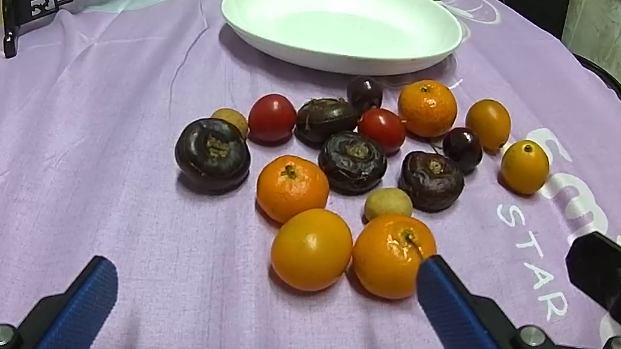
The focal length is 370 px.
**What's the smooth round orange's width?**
3.5 centimetres

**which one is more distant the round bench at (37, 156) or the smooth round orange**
the round bench

